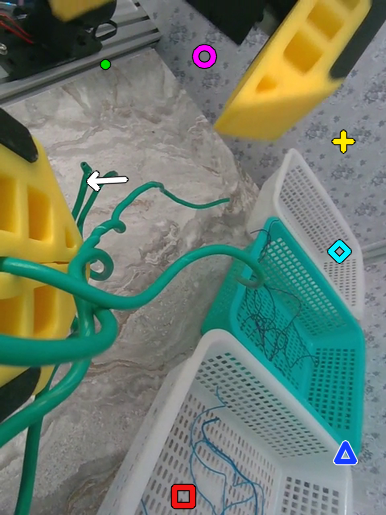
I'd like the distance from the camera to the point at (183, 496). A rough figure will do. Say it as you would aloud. Thirty-nine centimetres
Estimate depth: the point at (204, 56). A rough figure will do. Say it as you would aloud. Sixty-eight centimetres
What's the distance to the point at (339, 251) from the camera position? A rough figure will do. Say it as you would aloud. Eighty-three centimetres
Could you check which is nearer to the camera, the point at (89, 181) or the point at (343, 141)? The point at (89, 181)
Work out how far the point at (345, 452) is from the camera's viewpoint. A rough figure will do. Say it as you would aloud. Forty-eight centimetres
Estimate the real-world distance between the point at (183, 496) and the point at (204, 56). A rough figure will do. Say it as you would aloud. Eighty centimetres
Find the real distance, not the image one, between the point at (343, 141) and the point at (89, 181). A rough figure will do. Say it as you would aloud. Fifty-five centimetres
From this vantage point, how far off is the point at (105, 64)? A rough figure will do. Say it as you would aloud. Fifty-four centimetres
